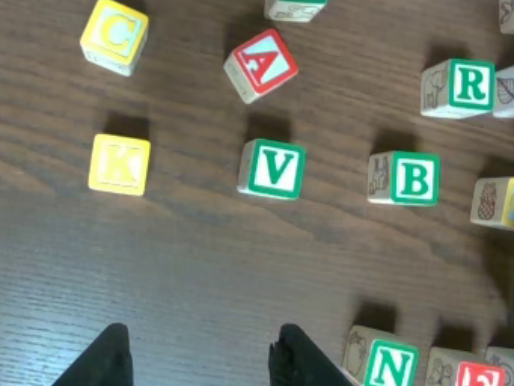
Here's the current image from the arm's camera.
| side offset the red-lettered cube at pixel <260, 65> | 3.5cm to the right |
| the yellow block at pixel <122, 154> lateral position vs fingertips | 4.0cm to the left |
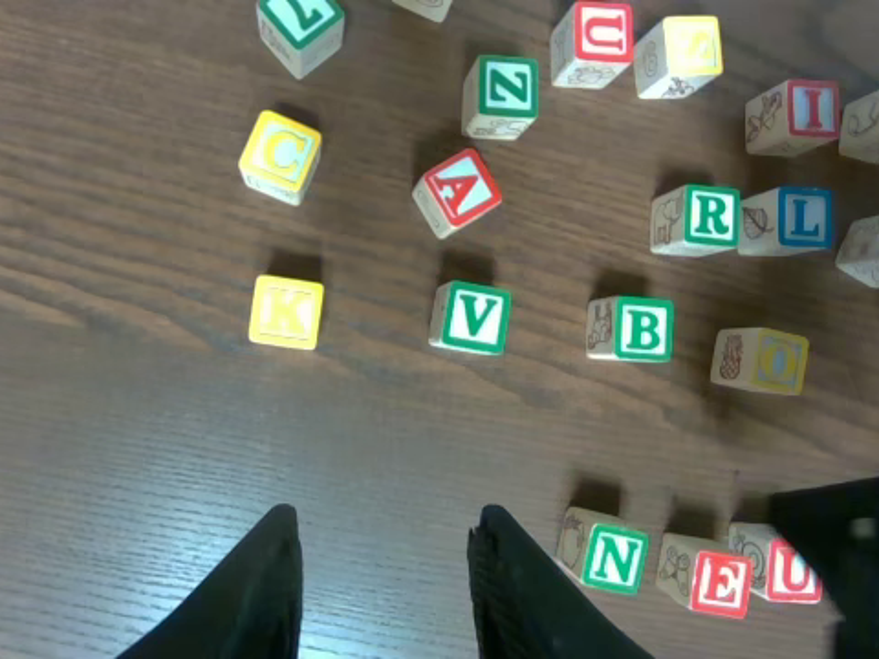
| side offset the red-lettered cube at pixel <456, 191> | 3.5cm to the right |
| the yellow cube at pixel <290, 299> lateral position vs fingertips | 4.0cm to the left |
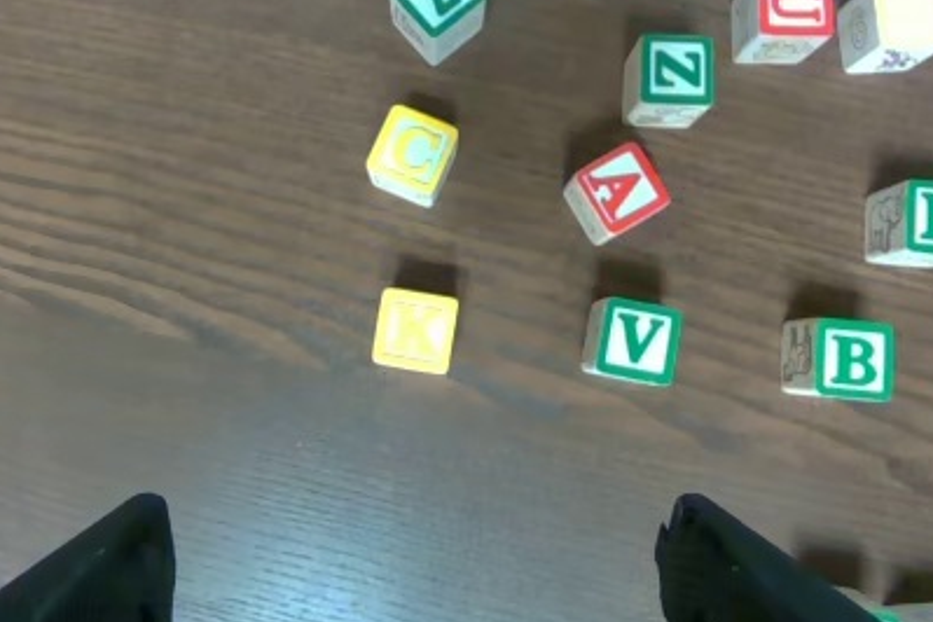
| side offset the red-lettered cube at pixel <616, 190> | 8.2cm to the right |
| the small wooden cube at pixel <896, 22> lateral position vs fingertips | 19.9cm to the right |
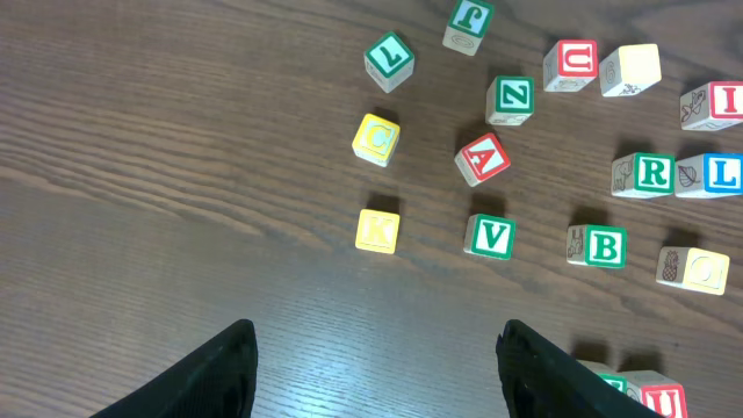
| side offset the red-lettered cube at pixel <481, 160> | 8.2cm to the right |
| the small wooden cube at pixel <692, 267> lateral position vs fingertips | 23.5cm to the right |
